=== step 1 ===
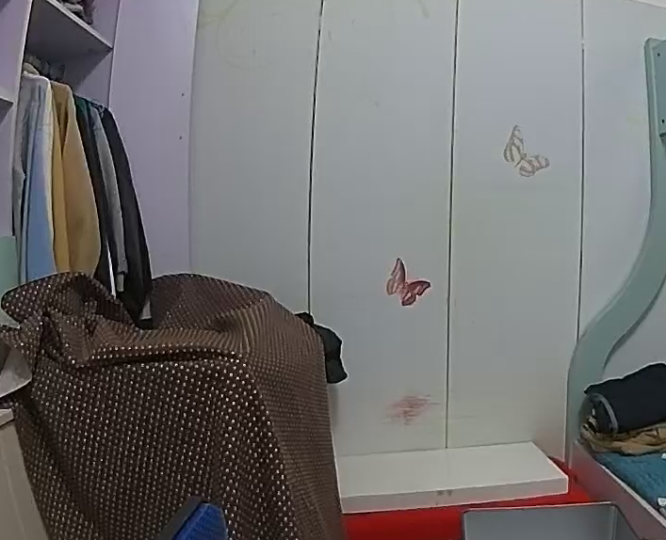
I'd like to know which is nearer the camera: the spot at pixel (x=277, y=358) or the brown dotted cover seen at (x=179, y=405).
The brown dotted cover seen at (x=179, y=405)
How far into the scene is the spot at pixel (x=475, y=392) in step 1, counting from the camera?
Around 1.69 m
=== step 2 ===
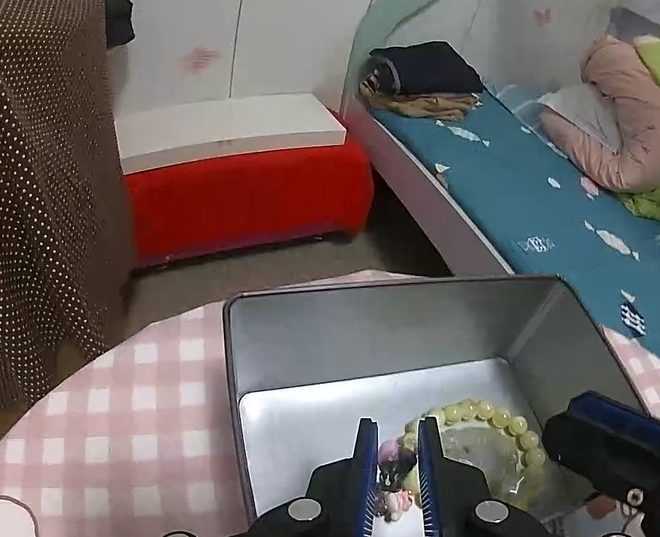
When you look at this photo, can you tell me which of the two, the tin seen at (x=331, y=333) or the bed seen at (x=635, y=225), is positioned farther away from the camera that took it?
The bed
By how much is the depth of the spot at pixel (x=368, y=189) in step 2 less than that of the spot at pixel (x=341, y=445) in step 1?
0.43 m
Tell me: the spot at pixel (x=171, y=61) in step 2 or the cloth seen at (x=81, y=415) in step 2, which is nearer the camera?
The cloth seen at (x=81, y=415) in step 2
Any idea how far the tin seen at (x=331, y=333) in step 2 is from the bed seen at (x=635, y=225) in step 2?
Around 1.22 m
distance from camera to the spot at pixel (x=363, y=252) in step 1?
Around 1.68 m
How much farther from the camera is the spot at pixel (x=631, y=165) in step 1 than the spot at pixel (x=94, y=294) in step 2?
1.00 m
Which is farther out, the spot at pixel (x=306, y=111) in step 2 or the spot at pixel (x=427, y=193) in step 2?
The spot at pixel (x=306, y=111) in step 2
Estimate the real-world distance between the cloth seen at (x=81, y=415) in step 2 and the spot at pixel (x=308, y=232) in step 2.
Around 1.14 m
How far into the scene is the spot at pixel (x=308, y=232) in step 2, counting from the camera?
Around 1.29 m
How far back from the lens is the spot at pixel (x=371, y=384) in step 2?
Around 0.19 m
